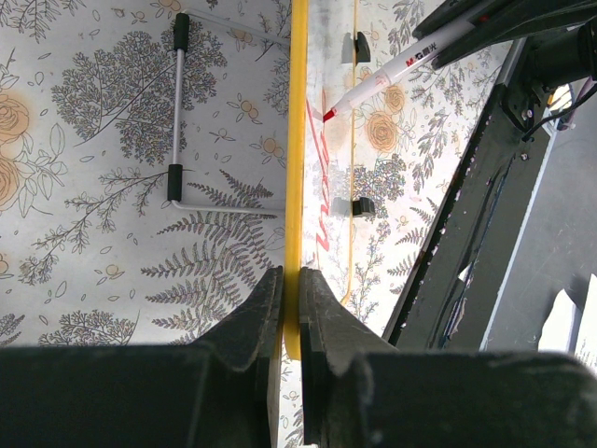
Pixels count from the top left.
What's the remaining forward stroke to the marker @ (423,51)?
1: 9.3 centimeters
2: 4.5 centimeters
Answer: 1
To grab the marker @ (423,51), do I steer left or right?
1: right
2: left
Answer: 1
